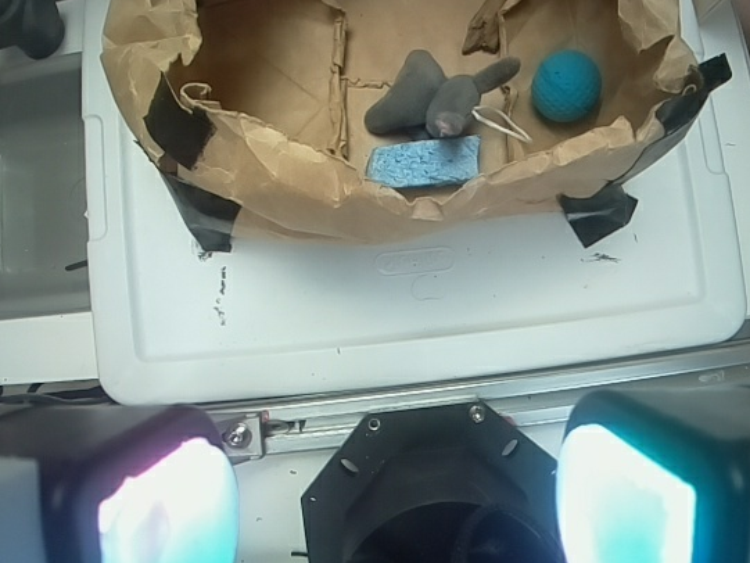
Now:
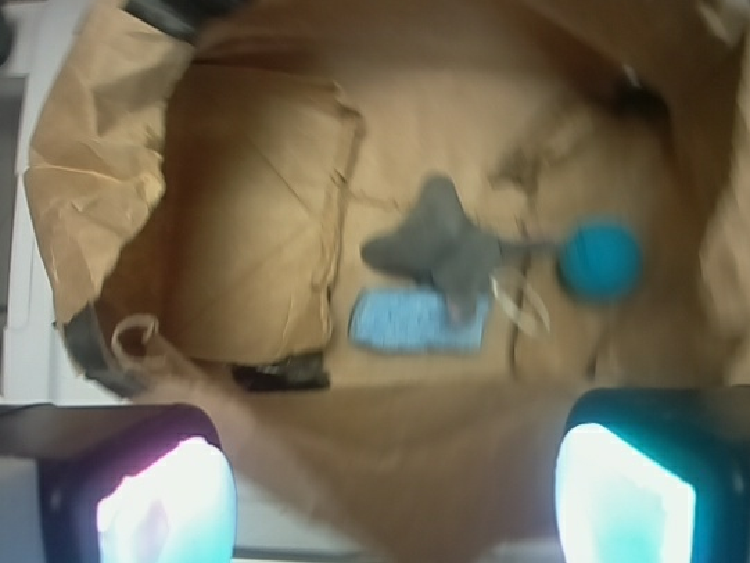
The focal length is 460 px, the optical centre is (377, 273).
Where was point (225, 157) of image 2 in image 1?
[244, 72]
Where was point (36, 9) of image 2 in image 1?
[80, 0]
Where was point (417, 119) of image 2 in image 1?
[393, 14]
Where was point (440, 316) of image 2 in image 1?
[438, 154]
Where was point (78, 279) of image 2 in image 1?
[151, 79]
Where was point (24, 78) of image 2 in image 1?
[78, 54]
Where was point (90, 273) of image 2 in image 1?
[159, 67]
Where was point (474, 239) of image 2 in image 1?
[452, 82]
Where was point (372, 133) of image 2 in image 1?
[358, 33]
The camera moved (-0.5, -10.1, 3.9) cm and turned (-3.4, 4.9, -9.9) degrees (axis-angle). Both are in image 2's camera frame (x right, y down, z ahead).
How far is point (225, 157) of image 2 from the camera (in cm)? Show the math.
Same point in image 1: (244, 72)
Lens distortion: small
Without the rotation = (244, 72) rotated by (3.4, -4.9, 9.9) degrees = (237, 8)
Shift in y = 8 − 157 = -149 px
Pixels from centre = 8 − 273 = -265 px
Depth = (focal length × move down − pixels from centre × move ahead) / shift = (460 × (-10.1) − (-265) × 3.9) / (-149) = (-4646 − (-1033.5)) / (-149) = -3612.5 / (-149) = 24.2 cm
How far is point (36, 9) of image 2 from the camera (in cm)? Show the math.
Same point in image 1: (80, 0)
Lens distortion: too large to triangulate
Depth by eye ≈ 24.5 cm
